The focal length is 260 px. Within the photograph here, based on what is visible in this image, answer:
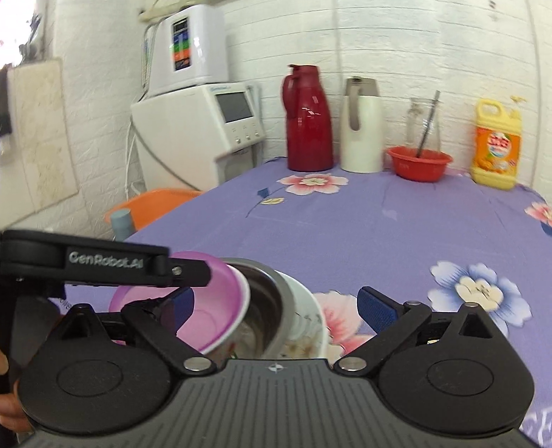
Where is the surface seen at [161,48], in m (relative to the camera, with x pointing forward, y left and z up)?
(0.685, 0.387, 0.590)

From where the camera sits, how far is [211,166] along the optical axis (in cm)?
77.8

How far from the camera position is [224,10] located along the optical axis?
0.738 metres

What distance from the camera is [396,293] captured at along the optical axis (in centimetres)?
26.0

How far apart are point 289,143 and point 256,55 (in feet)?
1.255

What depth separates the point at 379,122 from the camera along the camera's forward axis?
60.8 cm

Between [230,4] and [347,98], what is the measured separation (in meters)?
0.622

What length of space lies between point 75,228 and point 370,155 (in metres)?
1.013

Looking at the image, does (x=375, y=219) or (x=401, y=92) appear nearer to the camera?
(x=375, y=219)

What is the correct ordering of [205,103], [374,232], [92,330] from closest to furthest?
[92,330], [374,232], [205,103]

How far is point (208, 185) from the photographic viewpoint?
818mm

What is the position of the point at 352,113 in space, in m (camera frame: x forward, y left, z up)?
(0.571, -0.181, 0.263)

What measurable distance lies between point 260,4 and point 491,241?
959 mm

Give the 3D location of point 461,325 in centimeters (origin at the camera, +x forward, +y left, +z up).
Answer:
(6.5, -5.9, -3.3)

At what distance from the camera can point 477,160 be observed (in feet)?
1.794

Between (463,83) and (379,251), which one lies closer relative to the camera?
(379,251)

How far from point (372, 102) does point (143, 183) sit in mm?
913

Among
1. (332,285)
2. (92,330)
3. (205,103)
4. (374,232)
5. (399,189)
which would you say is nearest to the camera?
(92,330)

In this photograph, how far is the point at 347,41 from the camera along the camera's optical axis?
64.4 cm

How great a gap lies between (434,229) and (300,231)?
0.718 feet

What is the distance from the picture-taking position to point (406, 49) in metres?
0.577

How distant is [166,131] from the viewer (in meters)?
0.795
